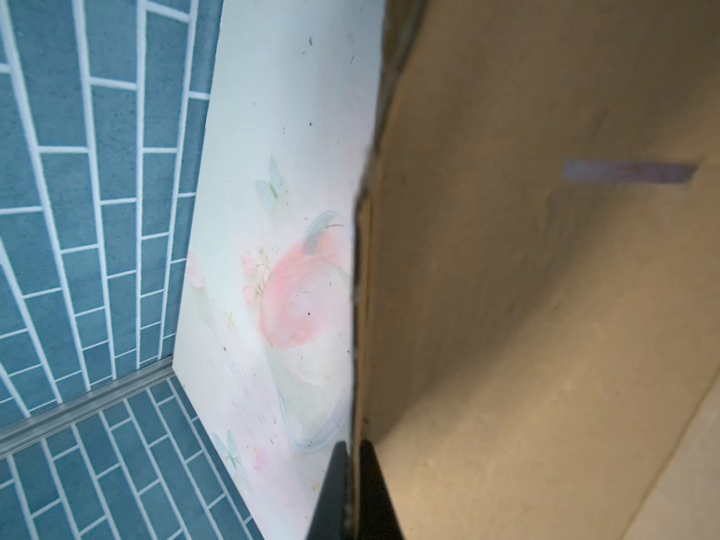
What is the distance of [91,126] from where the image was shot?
28.1cm

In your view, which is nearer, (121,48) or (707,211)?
(707,211)

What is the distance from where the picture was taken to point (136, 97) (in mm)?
289

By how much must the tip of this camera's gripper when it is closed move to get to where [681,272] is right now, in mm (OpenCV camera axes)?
(131, -54, 32)

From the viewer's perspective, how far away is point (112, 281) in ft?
1.37

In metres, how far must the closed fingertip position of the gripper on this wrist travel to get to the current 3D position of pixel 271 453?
0.39

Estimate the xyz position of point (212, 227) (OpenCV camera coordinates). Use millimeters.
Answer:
(-177, -47, 363)

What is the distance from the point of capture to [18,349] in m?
0.39

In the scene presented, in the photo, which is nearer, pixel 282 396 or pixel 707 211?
pixel 707 211

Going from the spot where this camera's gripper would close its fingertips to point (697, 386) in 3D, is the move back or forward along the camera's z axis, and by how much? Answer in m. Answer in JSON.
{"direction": "forward", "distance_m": 0.035}

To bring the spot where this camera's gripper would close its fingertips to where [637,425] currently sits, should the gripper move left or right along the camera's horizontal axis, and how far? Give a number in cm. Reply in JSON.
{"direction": "right", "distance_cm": 12.8}

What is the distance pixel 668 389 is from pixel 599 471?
49mm

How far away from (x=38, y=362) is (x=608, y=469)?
65.7 cm

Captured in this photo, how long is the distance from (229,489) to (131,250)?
1.557 ft

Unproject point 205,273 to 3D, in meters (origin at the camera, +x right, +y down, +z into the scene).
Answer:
(-0.210, 0.005, 0.406)

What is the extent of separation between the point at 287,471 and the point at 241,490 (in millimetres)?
219

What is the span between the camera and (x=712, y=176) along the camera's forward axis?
11.6cm

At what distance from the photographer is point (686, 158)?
11.8 cm

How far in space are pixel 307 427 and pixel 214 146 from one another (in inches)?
11.82

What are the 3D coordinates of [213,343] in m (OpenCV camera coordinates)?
(-0.221, 0.104, 0.447)

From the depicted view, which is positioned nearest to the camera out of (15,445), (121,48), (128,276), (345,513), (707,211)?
(345,513)

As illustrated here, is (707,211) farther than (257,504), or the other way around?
(257,504)

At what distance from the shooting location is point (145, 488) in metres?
0.53

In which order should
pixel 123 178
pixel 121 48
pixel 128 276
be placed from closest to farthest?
pixel 121 48 < pixel 123 178 < pixel 128 276

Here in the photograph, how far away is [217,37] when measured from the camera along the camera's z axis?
0.29m

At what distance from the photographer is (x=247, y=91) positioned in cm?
26.5

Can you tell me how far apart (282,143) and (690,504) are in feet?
1.01
